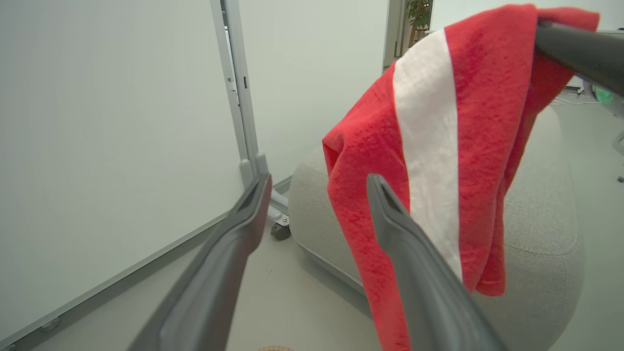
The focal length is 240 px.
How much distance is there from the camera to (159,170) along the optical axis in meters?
0.612

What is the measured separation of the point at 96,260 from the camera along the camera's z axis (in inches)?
21.65

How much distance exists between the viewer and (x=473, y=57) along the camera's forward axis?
13.6 cm

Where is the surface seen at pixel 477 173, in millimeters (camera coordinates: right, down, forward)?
(99, 3, 141)

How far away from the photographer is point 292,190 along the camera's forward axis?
58.7 cm

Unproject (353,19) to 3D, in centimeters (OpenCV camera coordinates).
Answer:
(18.3, -66.2, 105.2)

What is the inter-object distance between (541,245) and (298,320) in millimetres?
496

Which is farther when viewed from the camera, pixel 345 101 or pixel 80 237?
pixel 345 101

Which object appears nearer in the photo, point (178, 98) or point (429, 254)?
point (429, 254)

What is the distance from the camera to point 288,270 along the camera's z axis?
0.684 meters

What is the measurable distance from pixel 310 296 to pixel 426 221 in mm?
544

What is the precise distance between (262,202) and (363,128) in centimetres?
10.8

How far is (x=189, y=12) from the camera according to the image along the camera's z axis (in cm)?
56.9

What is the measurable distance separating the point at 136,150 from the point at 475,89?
0.667 meters

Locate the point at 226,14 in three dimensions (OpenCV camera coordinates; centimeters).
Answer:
(-23.8, -42.6, 64.9)

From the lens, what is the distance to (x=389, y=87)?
166 millimetres

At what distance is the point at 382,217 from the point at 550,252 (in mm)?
383

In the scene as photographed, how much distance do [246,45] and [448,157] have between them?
0.726m

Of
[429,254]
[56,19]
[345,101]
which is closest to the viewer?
[429,254]

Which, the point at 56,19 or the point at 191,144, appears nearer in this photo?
the point at 56,19

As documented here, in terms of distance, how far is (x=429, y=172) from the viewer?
15.8 centimetres

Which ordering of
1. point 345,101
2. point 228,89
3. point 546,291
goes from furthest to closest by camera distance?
1. point 345,101
2. point 228,89
3. point 546,291

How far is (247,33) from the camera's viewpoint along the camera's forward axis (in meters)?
0.703
